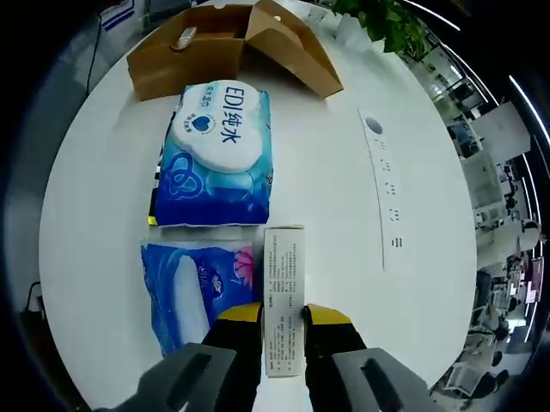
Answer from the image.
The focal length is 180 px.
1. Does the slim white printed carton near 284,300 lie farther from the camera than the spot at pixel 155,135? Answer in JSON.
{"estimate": false}
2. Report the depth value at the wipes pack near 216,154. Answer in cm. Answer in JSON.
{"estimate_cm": 11}
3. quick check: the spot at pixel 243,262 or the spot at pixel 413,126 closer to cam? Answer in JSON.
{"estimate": "spot at pixel 243,262"}
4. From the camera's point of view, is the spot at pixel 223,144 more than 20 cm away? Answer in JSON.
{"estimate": false}
